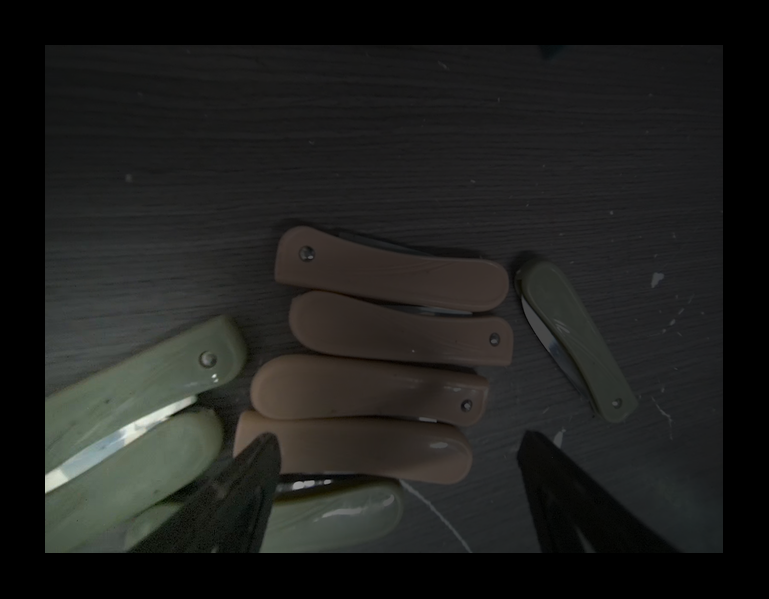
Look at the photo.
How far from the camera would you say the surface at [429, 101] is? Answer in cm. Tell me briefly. Its depth is about 12.2 centimeters.
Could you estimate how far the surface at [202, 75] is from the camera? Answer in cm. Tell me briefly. That's 10.3 centimeters.
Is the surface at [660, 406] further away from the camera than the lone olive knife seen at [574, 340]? Yep.
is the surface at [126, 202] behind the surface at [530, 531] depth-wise Nope.
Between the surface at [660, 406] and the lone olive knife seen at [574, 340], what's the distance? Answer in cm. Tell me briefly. My estimate is 8.6 centimeters.
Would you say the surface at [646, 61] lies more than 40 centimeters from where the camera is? Nope.
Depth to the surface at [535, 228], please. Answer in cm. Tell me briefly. About 13.8 centimeters from the camera.
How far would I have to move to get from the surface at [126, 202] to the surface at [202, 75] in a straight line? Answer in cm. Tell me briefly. ~5.1 centimeters
